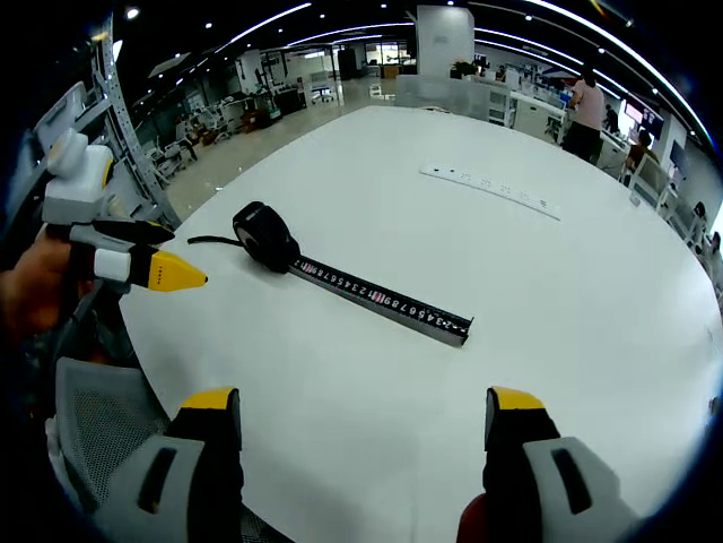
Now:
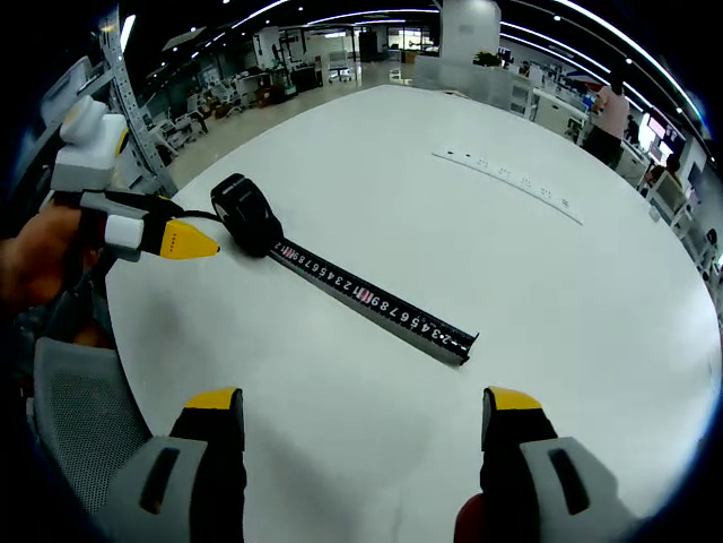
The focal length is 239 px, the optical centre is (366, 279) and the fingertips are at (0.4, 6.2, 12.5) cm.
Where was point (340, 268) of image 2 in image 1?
[354, 277]
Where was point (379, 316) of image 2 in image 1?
[392, 312]
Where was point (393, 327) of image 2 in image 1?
[404, 320]
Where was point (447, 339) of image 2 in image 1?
[449, 325]
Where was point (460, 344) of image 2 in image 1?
[460, 327]
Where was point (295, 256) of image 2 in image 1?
[314, 270]
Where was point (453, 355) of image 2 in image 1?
[455, 336]
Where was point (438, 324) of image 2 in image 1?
[440, 313]
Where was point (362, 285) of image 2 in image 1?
[374, 289]
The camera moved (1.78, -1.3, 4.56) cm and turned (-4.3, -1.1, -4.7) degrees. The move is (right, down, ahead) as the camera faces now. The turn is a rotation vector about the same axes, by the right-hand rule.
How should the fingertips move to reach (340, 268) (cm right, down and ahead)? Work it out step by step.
In image 1: (354, 277)
Lens distortion: small
Without the rotation = (354, 277) rotated by (4.3, 1.1, 4.7) degrees = (360, 258)
Parallax in x = 360 - 340 = 20 px
Pixels from centre = 360 - 366 = -6 px
Depth = (focal length * move right - pixels from centre * move ahead) / parallax = (239 * 1.78 - (-6) * 4.56) / 20 = (425.42 - (-27.36)) / 20 = 452.78 / 20 = 22.6 cm
Right of the camera = (x - centre x) * depth / focal length = (340 - 366) * 22.6 / 239 = -2.5 cm
Down from the camera = (y - centre y) * depth / focal length = (268 - 279) * 22.6 / 239 = -1.0 cm
From the fingertips = (right, down, depth) - fingertips = (-2.5, -1.0, 22.6) - (0.4, 6.2, 12.5) = (-2.9, -7.2, 10.1) cm
Would closing now pinch that exact spot? no
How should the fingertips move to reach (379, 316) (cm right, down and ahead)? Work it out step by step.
In image 1: (392, 312)
Lens distortion: small
Without the rotation = (392, 312) rotated by (4.3, 1.1, 4.7) degrees = (394, 296)
Parallax in y = 296 - 316 = -20 px
Pixels from centre = 296 - 279 = 17 px
Depth = (focal length * move down - pixels from centre * move ahead) / parallax = (239 * (-1.3) - 17 * 4.56) / (-20) = (-310.7 - 77.52) / (-20) = -388.22 / (-20) = 19.4 cm
Right of the camera = (x - centre x) * depth / focal length = (379 - 366) * 19.4 / 239 = 1.1 cm
Down from the camera = (y - centre y) * depth / focal length = (316 - 279) * 19.4 / 239 = 3.0 cm
From the fingertips = (right, down, depth) - fingertips = (1.1, 3.0, 19.4) - (0.4, 6.2, 12.5) = (0.7, -3.2, 6.9) cm
Would closing now pinch that exact spot? no
